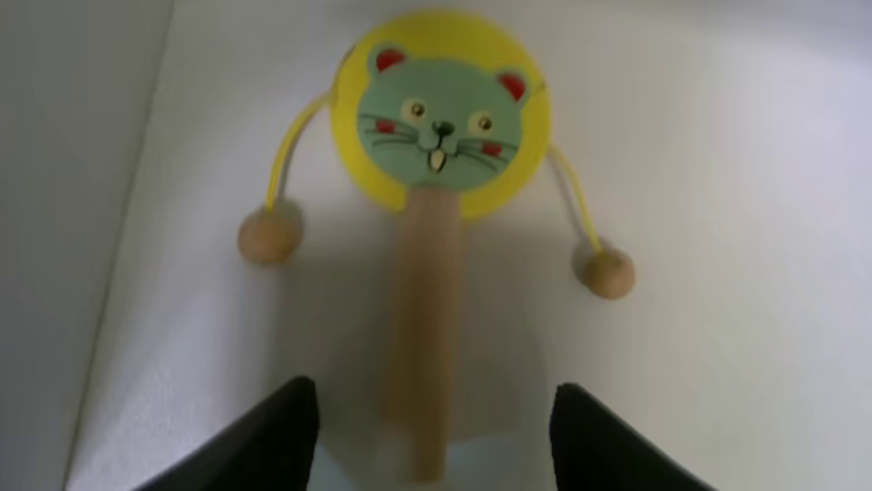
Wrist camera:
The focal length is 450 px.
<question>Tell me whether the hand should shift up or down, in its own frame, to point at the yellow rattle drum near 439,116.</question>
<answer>up</answer>
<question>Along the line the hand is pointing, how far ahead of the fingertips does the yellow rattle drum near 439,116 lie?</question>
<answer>1.7 inches</answer>
